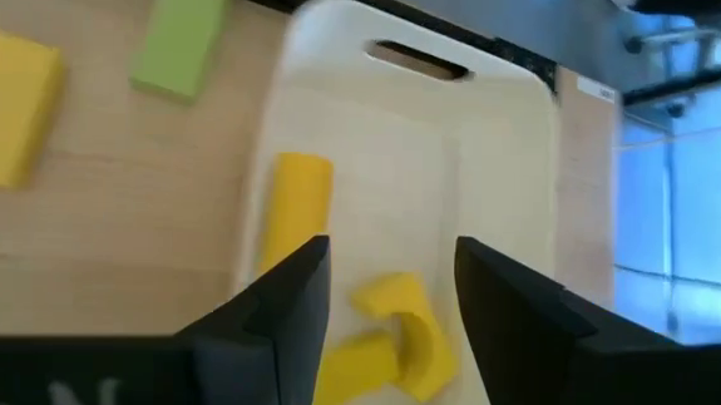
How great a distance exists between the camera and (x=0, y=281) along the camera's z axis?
170 mm

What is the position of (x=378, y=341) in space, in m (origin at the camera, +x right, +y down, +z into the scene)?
(0.010, 0.077, 0.227)

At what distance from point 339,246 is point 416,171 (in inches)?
2.83

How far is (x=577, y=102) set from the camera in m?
0.350

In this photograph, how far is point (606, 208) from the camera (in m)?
0.352

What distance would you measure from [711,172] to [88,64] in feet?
7.660

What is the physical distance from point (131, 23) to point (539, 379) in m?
0.233

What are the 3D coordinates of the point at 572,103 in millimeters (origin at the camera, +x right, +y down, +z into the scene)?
(179, -84, 346)

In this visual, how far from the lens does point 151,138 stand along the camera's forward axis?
7.95 inches

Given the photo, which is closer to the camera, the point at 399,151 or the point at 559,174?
the point at 399,151

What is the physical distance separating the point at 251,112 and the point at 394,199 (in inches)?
3.92

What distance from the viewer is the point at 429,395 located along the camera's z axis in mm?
232

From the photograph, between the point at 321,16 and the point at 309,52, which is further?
the point at 309,52

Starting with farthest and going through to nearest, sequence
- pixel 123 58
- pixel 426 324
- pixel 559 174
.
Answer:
pixel 559 174
pixel 426 324
pixel 123 58

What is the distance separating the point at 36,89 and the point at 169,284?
0.103 meters

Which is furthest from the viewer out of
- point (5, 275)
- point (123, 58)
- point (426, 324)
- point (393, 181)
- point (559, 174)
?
point (559, 174)

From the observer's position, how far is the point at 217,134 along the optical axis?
21.7cm

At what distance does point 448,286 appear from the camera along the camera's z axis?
0.265 meters

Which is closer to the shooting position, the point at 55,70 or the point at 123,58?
the point at 55,70

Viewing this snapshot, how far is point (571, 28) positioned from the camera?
161.1cm

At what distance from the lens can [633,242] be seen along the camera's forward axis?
1635mm

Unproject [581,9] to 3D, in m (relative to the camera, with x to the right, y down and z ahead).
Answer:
(0.896, -0.785, 1.653)
